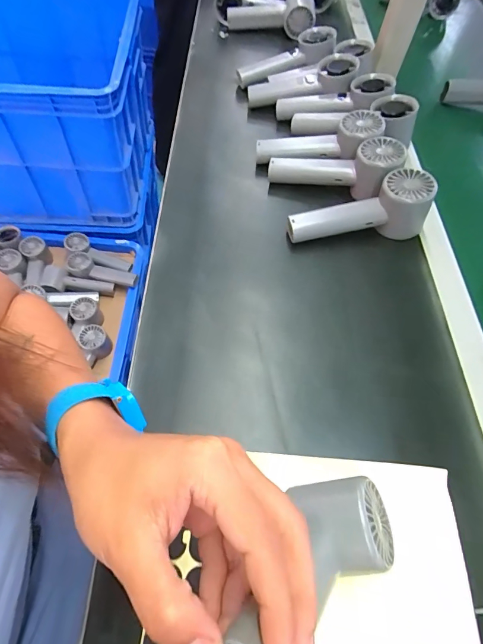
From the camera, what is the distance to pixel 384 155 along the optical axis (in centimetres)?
44.0

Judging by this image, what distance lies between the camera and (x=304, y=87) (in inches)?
22.13

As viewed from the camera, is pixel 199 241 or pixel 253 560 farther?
pixel 199 241

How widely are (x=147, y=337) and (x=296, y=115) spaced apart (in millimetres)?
395

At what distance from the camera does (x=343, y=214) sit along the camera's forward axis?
41.9 cm

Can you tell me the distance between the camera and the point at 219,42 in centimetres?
72.3

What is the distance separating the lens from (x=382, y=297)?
15.83 inches

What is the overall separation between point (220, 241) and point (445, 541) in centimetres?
34.6

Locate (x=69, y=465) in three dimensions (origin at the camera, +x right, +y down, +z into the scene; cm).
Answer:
(-8.3, 7.0, 18.3)

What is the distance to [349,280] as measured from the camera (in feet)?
1.358

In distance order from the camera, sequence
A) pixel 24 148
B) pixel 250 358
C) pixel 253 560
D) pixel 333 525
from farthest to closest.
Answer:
pixel 24 148
pixel 250 358
pixel 333 525
pixel 253 560

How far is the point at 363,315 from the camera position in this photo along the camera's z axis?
1.304 feet

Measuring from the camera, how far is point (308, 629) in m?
0.145

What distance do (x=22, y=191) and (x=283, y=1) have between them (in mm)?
680

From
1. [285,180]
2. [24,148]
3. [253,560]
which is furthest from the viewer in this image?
[24,148]

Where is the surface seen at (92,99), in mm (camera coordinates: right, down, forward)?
(-273, -406, 689)

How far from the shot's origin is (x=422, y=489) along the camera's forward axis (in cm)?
29.6

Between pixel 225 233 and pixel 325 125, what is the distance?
21.9cm

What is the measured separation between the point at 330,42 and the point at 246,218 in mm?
349

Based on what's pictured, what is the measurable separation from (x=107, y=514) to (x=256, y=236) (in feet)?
1.120

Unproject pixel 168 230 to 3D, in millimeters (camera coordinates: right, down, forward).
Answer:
(-84, -105, 435)

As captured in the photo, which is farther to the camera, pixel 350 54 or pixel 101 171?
pixel 101 171

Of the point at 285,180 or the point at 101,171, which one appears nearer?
the point at 285,180
